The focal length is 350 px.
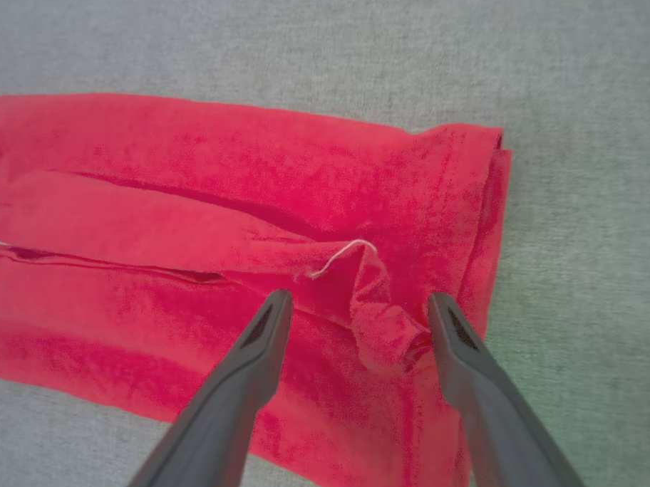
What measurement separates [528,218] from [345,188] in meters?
0.07

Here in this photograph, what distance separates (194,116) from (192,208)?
45 mm

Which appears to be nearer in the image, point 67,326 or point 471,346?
point 471,346

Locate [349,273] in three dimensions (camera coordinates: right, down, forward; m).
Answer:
(0.009, 0.011, 0.126)

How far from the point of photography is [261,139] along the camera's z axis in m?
0.15

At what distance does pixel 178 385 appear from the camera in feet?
0.47

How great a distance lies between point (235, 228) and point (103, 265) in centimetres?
6.2

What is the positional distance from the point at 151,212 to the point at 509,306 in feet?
0.48

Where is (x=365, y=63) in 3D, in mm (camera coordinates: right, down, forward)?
(19, -82, 163)

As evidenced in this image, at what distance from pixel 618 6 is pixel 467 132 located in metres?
0.10

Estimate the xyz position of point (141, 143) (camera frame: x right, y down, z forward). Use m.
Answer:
(-0.084, -0.046, 0.172)

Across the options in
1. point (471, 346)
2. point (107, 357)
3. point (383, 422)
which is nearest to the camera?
point (471, 346)

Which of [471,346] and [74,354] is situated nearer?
[471,346]

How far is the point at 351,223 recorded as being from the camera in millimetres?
137

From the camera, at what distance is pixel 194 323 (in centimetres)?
13.8

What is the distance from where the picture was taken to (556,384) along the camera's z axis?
0.362ft

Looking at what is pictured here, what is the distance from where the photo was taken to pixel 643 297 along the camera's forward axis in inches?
4.29

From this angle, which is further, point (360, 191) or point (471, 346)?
point (360, 191)

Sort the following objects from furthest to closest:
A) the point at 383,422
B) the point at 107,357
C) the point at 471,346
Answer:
the point at 107,357, the point at 383,422, the point at 471,346

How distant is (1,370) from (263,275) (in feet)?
0.50

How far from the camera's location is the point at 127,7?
0.748 ft

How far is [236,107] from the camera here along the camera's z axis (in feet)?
0.54

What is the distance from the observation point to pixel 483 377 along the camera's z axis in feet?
0.23
